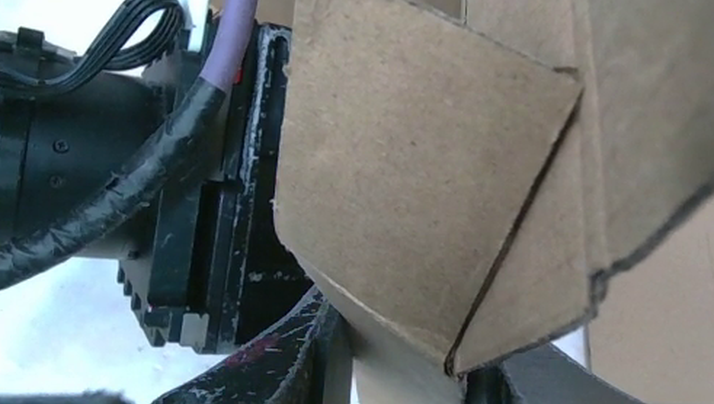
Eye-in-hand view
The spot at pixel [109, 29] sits 171 millimetres from the camera.
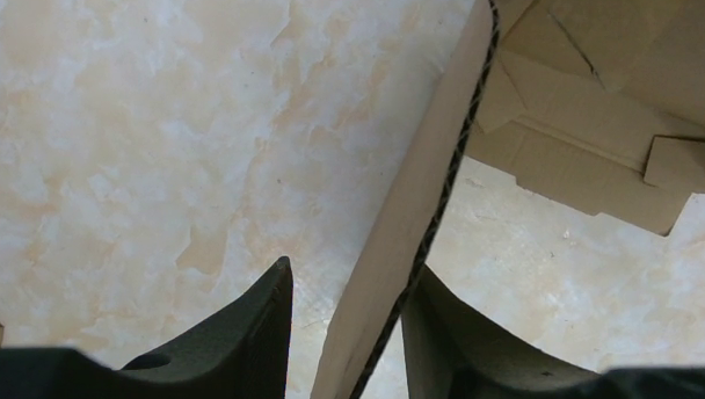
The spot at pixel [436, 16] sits 273 millimetres from the camera.
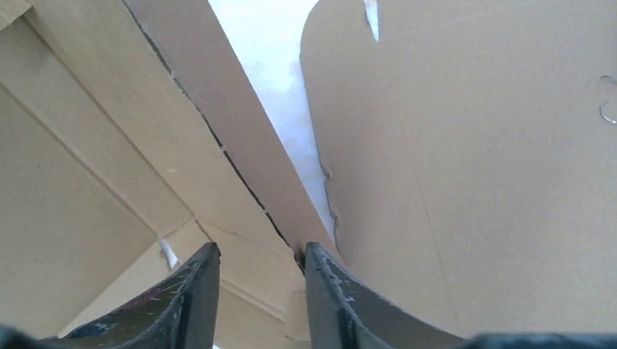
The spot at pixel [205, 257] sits 121 millimetres from the camera.
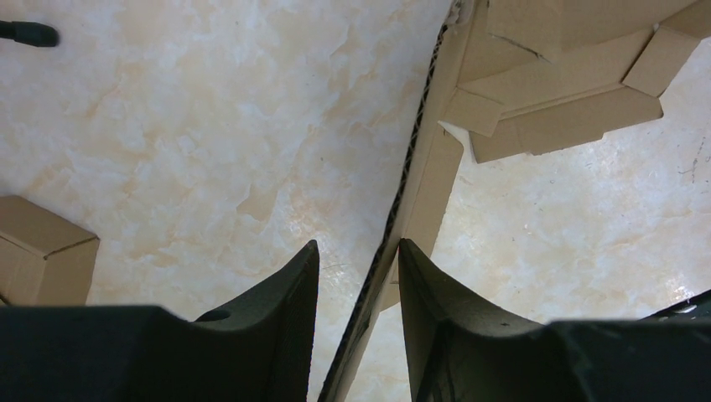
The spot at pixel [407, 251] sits 132 millimetres from the camera.
